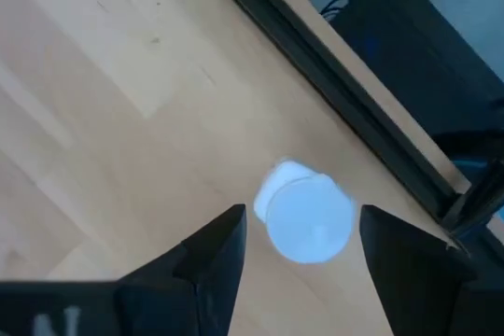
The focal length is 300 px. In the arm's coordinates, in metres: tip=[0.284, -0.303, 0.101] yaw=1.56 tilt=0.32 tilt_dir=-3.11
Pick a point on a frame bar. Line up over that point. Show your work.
Frame bar: at (351, 89)
Where the gripper would land: (301, 205)
Gap right in the image ≈ 0.035 m
Gap up in the image ≈ 0.063 m
Image right, in the arm's axes = (cos(yaw), sin(yaw)) = (cos(1.56), sin(1.56)) = (0.011, 1.000)
Image up, in the arm's axes = (-sin(yaw), cos(yaw)) = (-1.000, 0.011)
Move = gap right × image right + gap up × image up = 0.035 × (0.011, 1.000) + 0.063 × (-1.000, 0.011) = (-0.063, 0.036) m
New position = tip + move = (0.284, -0.303) + (-0.063, 0.036) = (0.221, -0.267) m
Distance to move = √((-0.063)² + 0.036²) = 0.073 m
Already lined up (within 0.02 m)? 0.073 ≥ 0.02, so no
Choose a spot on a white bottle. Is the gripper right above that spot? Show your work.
White bottle: at (304, 217)
Where the gripper would land: (301, 205)
Gap right in the image ≈ 0.002 m
Gap up in the image ≈ -0.005 m
Image right, in the arm's axes = (cos(yaw), sin(yaw)) = (cos(1.56), sin(1.56)) = (0.011, 1.000)
Image up, in the arm's axes = (-sin(yaw), cos(yaw)) = (-1.000, 0.011)
Move = gap right × image right + gap up × image up = 0.002 × (0.011, 1.000) + (-0.005) × (-1.000, 0.011) = (0.005, 0.002) m
New position = tip + move = (0.284, -0.303) + (0.005, 0.002) = (0.289, -0.301) m
Distance to move = √(0.005² + 0.002²) = 0.005 m
Lined up (within 0.02 m)? 0.005 < 0.02, so yes
